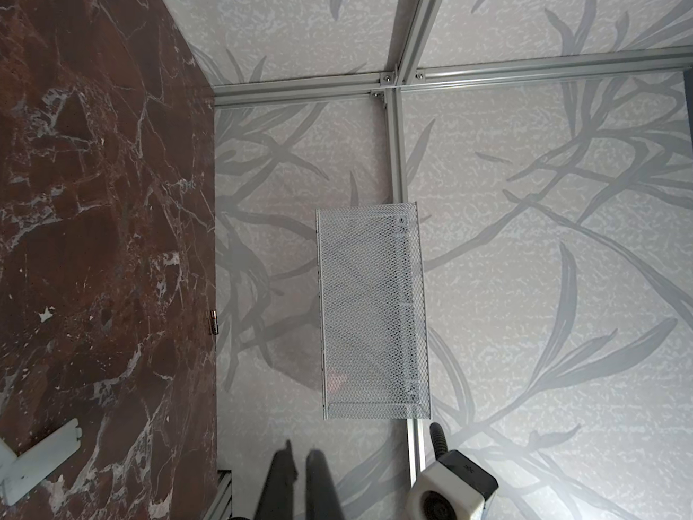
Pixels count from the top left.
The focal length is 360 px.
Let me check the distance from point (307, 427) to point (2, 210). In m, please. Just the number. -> 0.623
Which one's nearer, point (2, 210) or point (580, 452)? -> point (2, 210)
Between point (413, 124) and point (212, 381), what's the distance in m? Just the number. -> 0.622
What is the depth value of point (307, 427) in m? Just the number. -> 0.706
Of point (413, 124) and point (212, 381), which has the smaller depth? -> point (212, 381)
